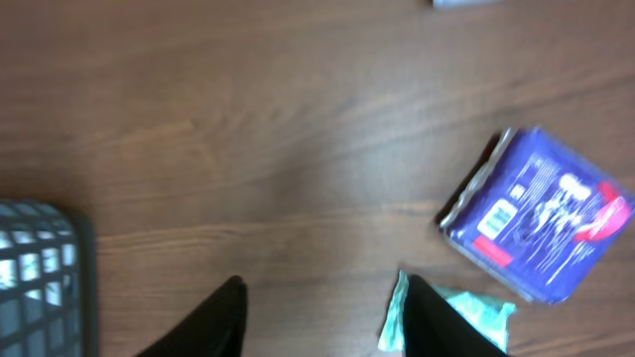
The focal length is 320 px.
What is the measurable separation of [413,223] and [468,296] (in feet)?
0.308

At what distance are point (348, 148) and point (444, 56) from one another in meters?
0.146

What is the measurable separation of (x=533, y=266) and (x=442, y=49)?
0.240 m

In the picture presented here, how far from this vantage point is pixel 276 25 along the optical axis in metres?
0.364

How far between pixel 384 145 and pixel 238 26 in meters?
0.214

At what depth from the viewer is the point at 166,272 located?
1.233ft

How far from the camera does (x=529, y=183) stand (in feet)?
0.960

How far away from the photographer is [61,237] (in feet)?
1.065

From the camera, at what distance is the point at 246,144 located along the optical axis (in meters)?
0.368

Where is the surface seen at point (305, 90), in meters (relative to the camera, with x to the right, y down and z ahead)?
(-0.015, -0.100, 0.363)

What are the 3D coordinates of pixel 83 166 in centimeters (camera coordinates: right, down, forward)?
(-27.9, -1.6, 38.0)

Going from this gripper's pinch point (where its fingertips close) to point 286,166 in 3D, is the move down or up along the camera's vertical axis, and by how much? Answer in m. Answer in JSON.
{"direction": "up", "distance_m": 0.049}

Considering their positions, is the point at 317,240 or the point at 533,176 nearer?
the point at 533,176

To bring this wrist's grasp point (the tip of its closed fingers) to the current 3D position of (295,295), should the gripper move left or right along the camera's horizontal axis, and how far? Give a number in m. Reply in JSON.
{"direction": "left", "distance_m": 0.026}

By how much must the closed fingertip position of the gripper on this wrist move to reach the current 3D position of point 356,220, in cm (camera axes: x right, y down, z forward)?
(4.4, 1.2, 26.6)

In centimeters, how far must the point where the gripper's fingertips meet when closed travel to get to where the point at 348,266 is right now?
27.7

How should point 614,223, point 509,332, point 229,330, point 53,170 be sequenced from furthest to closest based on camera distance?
1. point 53,170
2. point 509,332
3. point 614,223
4. point 229,330

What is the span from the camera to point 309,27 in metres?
0.361

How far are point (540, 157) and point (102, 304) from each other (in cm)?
50.0

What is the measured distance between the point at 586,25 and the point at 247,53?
1.218 feet

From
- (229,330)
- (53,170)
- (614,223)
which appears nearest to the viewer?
(229,330)

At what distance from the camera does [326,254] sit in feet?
1.194

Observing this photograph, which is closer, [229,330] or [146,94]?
[229,330]

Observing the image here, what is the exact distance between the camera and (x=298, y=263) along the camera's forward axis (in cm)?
36.6

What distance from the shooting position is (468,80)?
0.352m

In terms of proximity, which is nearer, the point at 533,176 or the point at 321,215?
the point at 533,176

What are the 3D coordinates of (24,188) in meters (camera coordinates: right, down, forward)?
(-0.355, 0.011, 0.384)
